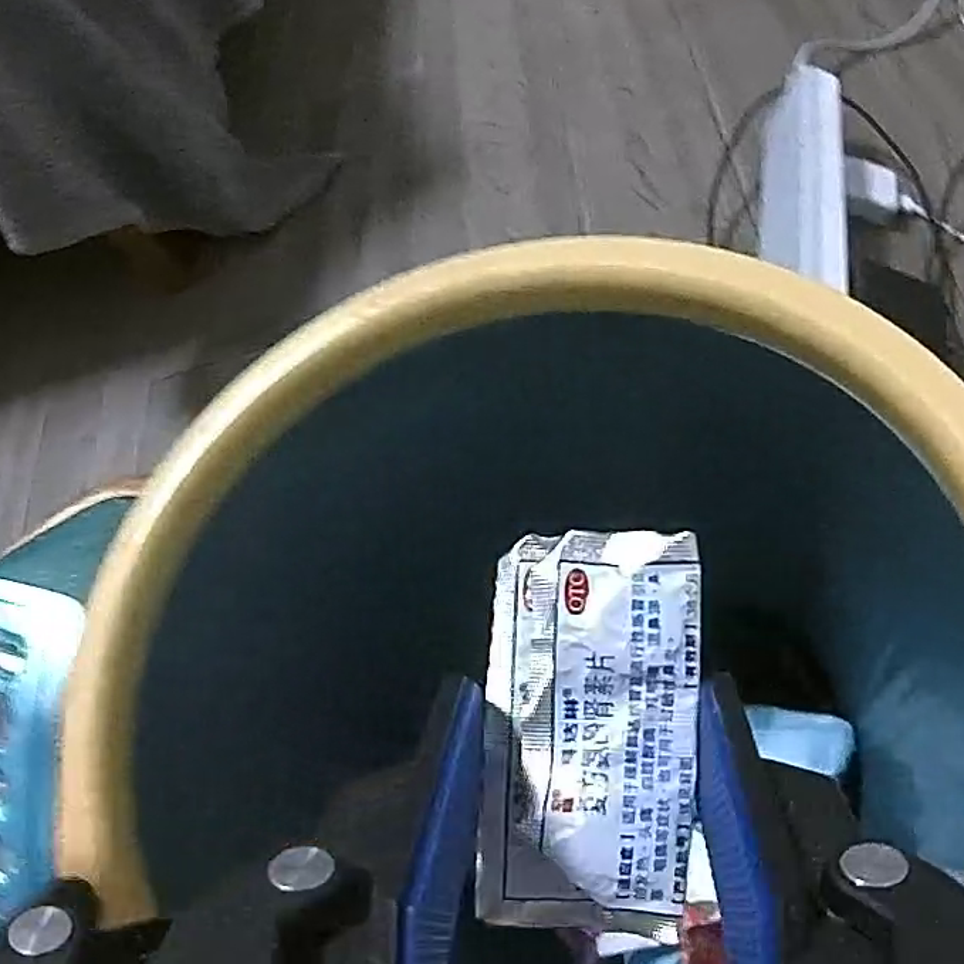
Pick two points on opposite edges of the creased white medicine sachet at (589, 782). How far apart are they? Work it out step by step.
Real span ≈ 5.8 cm
Edge pixels: (580, 927), (605, 530)
Apparent span = √((605 - 580)² + (927 - 530)²) = 398 px
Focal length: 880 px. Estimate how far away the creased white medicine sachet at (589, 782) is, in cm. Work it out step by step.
Distance from the camera = focal length × real span / apparent span = 880 × 5.8 / 398 = 12.8 cm
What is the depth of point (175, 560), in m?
0.23
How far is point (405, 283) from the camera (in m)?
0.25
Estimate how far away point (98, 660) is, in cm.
21.2
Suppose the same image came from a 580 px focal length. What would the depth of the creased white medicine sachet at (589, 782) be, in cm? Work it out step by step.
Distance from the camera = focal length × real span / apparent span = 580 × 5.8 / 398 = 8.5 cm
